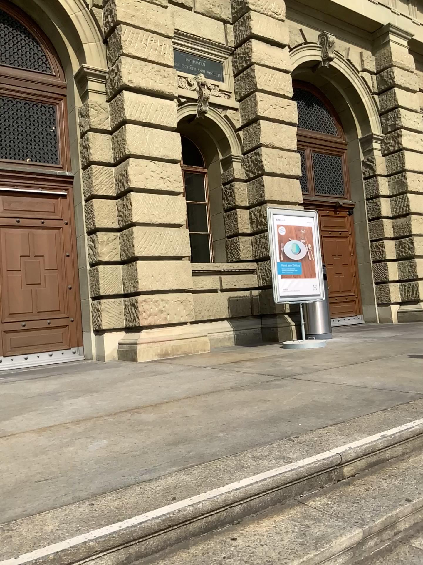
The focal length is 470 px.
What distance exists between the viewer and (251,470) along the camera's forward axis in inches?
77.2

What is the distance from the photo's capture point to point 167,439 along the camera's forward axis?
2.49 metres

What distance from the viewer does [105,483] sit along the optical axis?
1934 millimetres

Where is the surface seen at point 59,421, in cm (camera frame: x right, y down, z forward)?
(-101, 97, 315)

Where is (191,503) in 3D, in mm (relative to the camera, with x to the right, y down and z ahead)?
(-68, 814, 1688)

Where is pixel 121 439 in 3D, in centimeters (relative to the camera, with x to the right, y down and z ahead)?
(-49, 88, 255)

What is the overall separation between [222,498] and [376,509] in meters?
0.63

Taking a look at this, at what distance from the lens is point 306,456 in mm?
2076

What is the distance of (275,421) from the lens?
2697mm

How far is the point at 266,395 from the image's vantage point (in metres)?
3.43

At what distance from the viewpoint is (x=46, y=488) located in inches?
76.1

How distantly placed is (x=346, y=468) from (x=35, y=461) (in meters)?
1.49

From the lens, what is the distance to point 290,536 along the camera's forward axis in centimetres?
169

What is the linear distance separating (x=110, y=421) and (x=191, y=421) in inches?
21.8

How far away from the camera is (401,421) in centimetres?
244
